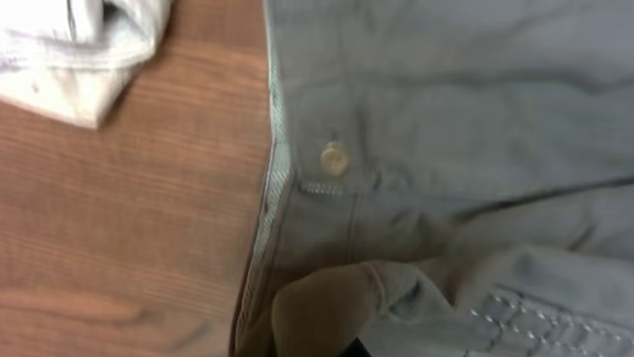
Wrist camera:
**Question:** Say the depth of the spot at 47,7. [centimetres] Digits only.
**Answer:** 19.9

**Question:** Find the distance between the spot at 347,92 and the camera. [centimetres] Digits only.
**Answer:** 22.0

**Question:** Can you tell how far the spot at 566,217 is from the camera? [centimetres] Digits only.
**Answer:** 20.9

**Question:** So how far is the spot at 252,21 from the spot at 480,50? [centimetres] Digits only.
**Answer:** 12.6

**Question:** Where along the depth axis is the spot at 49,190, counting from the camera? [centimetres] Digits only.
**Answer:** 23.8

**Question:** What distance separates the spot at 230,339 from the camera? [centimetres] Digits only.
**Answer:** 23.2

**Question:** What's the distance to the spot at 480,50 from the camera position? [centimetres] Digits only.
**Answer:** 21.0

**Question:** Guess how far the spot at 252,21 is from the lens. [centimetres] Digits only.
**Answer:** 23.0

